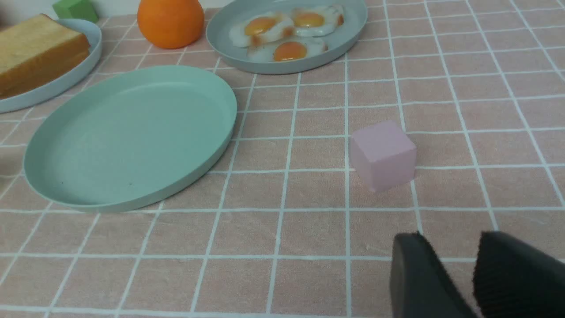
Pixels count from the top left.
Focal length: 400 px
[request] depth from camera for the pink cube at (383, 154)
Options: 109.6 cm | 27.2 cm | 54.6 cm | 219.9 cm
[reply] 27.2 cm
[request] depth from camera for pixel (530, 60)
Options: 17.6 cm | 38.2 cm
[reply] 38.2 cm
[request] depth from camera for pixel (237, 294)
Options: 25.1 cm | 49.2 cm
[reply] 25.1 cm
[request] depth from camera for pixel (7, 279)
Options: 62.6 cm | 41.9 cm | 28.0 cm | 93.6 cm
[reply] 28.0 cm
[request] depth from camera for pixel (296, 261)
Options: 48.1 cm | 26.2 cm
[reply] 26.2 cm
